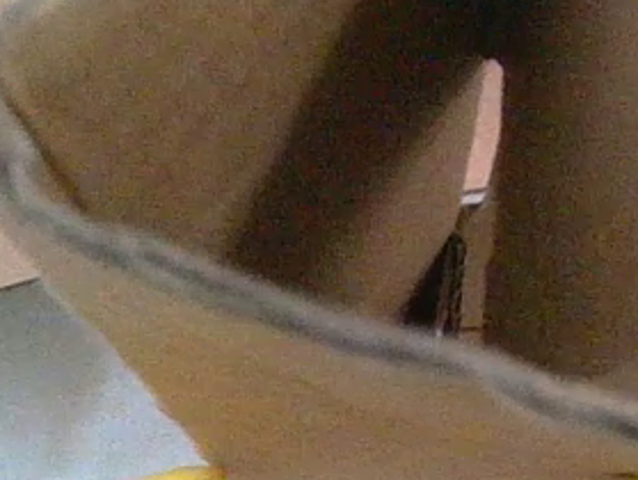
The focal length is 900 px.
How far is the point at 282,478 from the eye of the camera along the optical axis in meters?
0.10

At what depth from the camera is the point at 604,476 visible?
0.262 feet

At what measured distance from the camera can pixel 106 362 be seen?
0.627 feet

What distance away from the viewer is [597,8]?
83 mm
